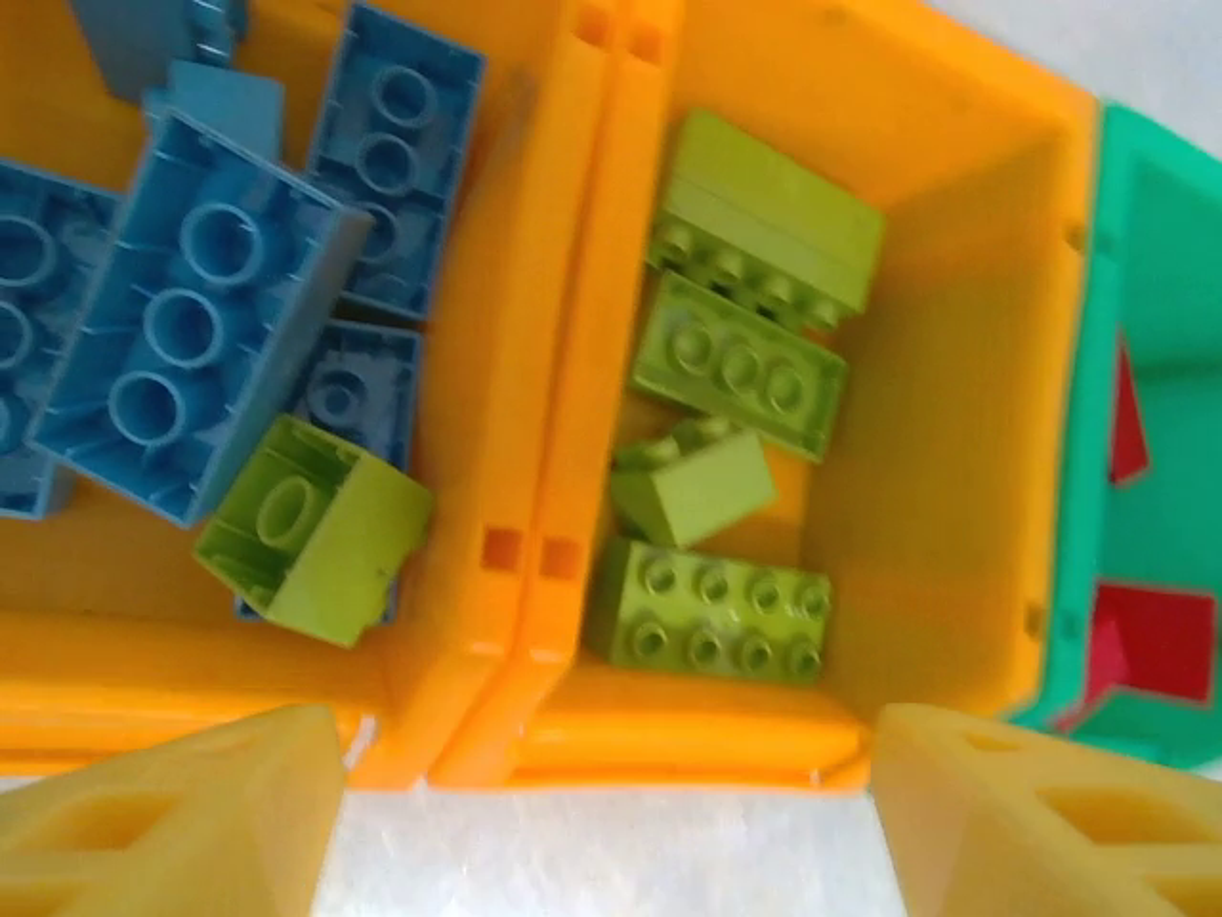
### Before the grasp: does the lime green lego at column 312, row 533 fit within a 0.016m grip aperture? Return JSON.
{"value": false}

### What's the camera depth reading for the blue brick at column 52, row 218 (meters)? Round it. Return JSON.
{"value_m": 0.14}

